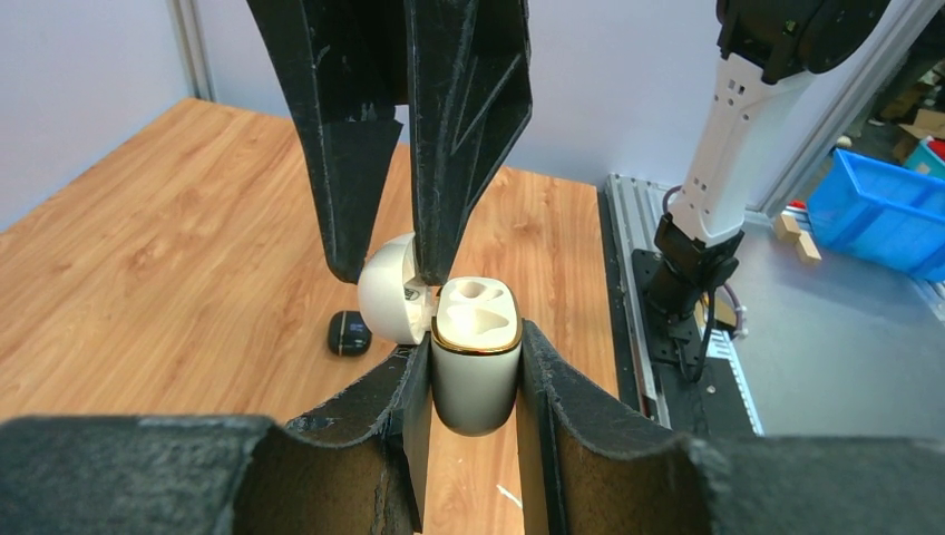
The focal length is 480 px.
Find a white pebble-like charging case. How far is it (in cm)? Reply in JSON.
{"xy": [474, 322], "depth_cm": 11.3}
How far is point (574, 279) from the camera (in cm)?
64.8
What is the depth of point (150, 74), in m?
0.709
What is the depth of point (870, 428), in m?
0.554
